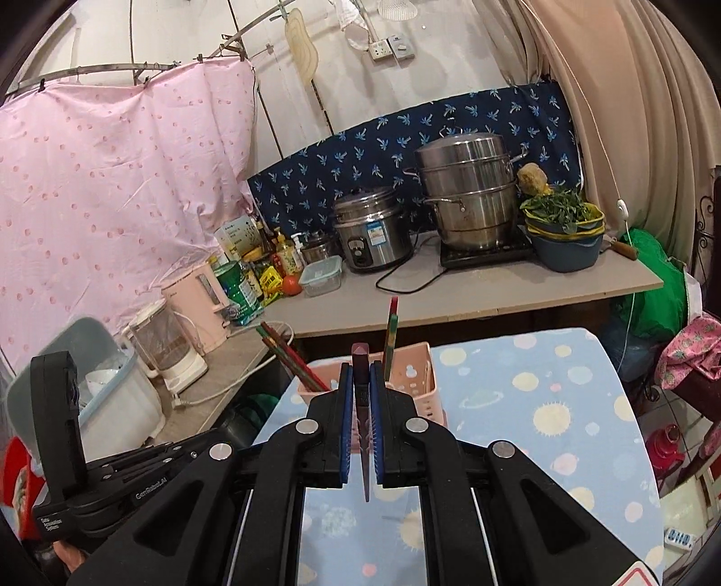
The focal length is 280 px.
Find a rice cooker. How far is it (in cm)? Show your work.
Location: (371, 224)
Edges: (339, 236), (406, 220)
Span in the image = sqrt((406 - 339)**2 + (236 - 220)**2) = 69 px
Real span ~ 23.4 cm
Distance = focal length * real span / span in the image = 280 * 23.4 / 69 = 95.0 cm
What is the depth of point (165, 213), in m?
0.79
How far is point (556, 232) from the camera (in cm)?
53.2
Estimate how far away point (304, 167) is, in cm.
110.9
